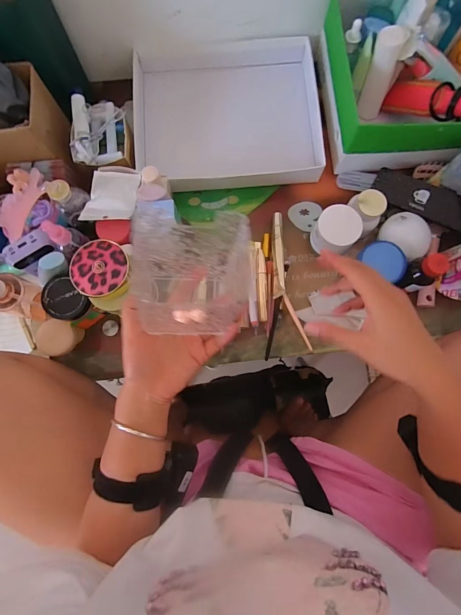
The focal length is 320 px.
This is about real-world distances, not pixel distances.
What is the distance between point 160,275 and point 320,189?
337 mm

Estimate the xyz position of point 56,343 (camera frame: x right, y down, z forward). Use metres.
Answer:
(-0.241, 0.050, 0.446)

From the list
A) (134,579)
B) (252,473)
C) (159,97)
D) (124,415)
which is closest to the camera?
(134,579)

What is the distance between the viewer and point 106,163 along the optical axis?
1.607ft

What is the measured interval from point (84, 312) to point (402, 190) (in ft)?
1.643

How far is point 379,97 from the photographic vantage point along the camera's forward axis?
52.2 centimetres

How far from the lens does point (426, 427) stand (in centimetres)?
31.9

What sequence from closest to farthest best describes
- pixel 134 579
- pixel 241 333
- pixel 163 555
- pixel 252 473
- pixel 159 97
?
pixel 134 579
pixel 163 555
pixel 252 473
pixel 241 333
pixel 159 97

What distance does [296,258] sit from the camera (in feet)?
1.743

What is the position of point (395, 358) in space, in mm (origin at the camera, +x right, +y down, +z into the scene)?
(152, 47, 298)

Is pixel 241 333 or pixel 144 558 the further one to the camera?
pixel 241 333

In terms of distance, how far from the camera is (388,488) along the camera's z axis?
39.1cm

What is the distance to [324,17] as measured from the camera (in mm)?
514

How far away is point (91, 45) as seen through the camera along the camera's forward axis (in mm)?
517

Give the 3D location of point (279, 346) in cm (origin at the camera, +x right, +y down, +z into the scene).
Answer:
(7.7, 6.1, 50.7)

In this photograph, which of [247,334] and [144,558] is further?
[247,334]

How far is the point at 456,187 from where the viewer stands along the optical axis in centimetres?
49.8

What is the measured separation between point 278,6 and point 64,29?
0.333m

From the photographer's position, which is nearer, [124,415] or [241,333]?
[124,415]

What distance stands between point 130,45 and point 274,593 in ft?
2.387

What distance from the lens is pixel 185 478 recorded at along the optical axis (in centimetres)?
37.7

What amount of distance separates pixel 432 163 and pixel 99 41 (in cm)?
56.2

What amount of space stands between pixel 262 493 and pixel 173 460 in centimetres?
11.3
